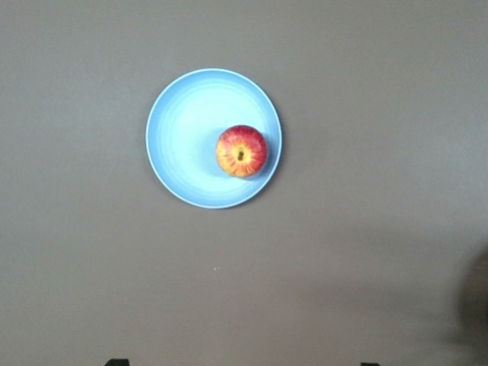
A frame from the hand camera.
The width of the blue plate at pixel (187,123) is 201 mm.
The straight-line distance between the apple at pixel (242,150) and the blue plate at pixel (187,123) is 116 mm.
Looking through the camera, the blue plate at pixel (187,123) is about 580 mm away.
